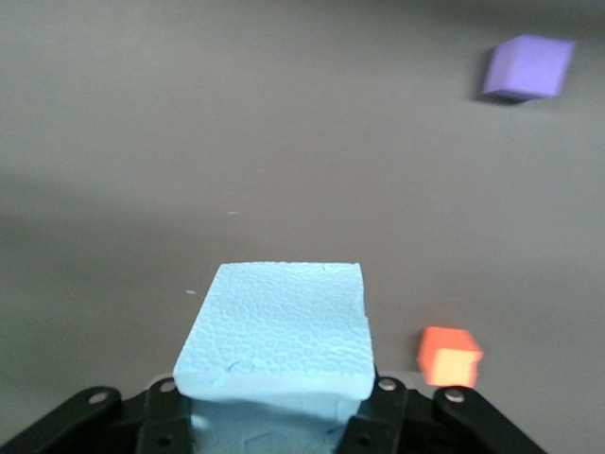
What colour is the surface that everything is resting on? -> The surface is grey.
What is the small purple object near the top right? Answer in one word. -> Block
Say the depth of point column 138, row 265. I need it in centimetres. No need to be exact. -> From the lens, point column 138, row 265 is about 57 cm away.
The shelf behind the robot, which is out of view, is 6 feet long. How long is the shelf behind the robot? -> 6 feet
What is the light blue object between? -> It is between the black fingers of the gripper.
